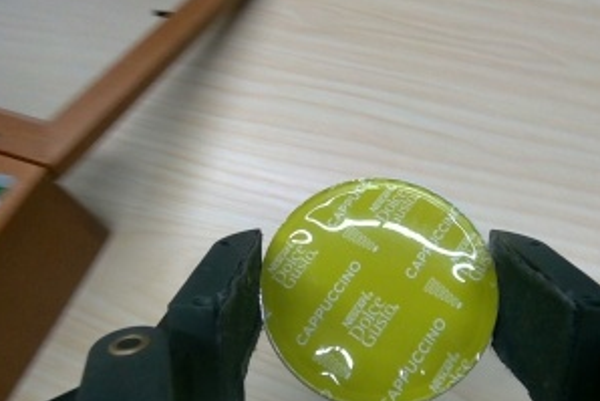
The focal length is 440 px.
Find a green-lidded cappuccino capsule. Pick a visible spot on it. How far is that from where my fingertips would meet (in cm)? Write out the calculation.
Where the fingertips would meet: at (370, 256), depth ≈ 11.2 cm
Green-lidded cappuccino capsule: at (381, 293), depth ≈ 8.8 cm
Ahead = object depth − fingertip depth = 8.8 − 11.2 = -2.4 cm
Right of the fingertips ≈ 0.0 cm
Down from the fingertips ≈ 0.6 cm
Total distance = √(ahead² + right² + down²) = √((-2.4)² + 0.0² + 0.6²) = 2.5 cm
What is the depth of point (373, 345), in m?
0.086
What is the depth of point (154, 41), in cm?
20.5
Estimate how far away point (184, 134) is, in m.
0.225
